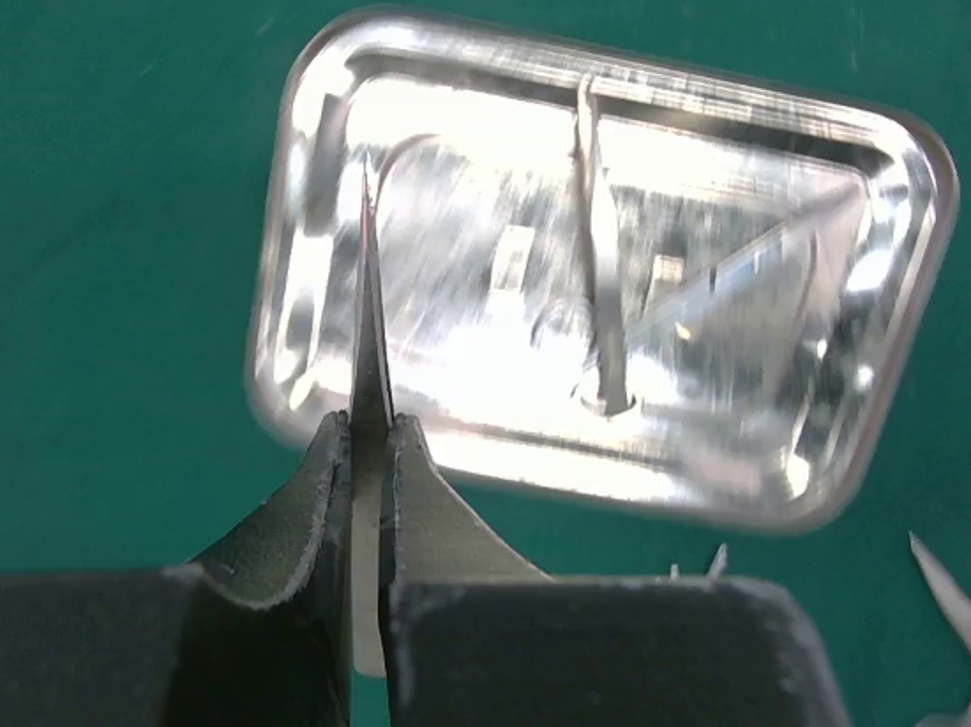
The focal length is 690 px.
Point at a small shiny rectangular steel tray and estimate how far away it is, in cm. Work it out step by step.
Location: (659, 272)
Opposite edges: (267, 212), (911, 331)
Size in the image = √((911 − 267)² + (331 − 212)²) = 655 px
True size ≈ 25.3 cm
Distance = focal length × true size ÷ size in the image = 690 × 25.3 ÷ 655 = 26.7 cm
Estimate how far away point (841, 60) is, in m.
0.247
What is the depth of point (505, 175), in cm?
25.8
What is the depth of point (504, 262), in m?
0.265
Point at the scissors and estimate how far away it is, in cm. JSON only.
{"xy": [941, 581], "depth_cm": 29.1}
